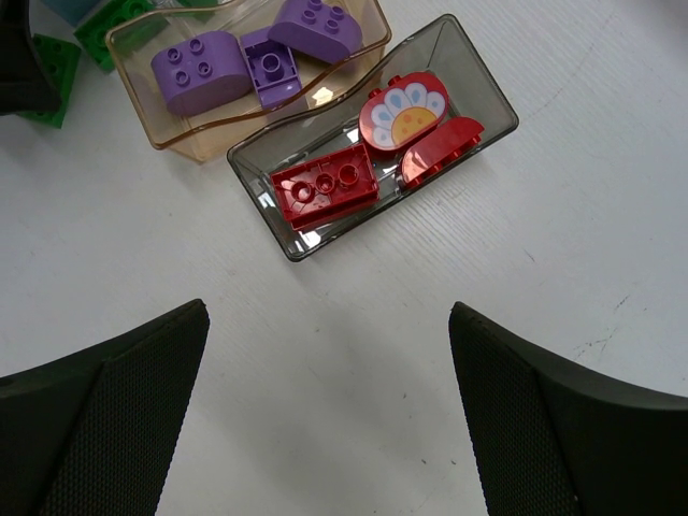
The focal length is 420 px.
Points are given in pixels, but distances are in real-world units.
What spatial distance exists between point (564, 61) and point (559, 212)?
111mm

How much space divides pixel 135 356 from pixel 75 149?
0.296m

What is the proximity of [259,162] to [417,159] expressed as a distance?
0.105 meters

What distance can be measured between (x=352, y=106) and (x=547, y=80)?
14.9 cm

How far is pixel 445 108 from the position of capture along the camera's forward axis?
0.276 metres

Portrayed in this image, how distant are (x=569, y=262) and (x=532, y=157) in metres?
0.082

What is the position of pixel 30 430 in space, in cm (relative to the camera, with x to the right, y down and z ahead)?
(-5.0, 2.6, 6.6)

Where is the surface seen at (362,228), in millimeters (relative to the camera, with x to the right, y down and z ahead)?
(14, -27, 315)

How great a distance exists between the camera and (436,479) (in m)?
0.316

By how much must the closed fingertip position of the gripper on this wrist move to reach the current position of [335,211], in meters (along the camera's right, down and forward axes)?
(0.001, -0.052, 0.129)

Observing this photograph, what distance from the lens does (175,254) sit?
0.321 metres

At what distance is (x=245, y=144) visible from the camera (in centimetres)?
25.4

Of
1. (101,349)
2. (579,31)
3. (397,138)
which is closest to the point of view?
(101,349)

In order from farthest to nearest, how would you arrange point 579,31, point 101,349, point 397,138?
point 579,31 → point 397,138 → point 101,349

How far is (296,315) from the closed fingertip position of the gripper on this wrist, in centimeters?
17.3

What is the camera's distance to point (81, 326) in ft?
1.066

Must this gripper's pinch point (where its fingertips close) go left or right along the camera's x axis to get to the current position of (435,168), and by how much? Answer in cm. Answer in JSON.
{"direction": "right", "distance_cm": 6.7}

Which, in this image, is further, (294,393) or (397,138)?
(294,393)

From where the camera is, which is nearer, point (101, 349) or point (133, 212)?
point (101, 349)

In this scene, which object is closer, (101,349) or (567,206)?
(101,349)

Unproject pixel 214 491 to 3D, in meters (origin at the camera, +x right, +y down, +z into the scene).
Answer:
(-0.101, 0.176, 0.323)

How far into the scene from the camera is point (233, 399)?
0.321 metres

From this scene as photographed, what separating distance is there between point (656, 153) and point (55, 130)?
45.4 cm

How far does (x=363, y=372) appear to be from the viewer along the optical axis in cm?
31.7

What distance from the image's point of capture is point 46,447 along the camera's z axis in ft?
0.227

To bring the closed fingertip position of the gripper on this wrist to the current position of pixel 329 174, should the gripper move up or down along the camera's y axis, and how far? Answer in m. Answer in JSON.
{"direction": "up", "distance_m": 0.074}

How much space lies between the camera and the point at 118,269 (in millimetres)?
323
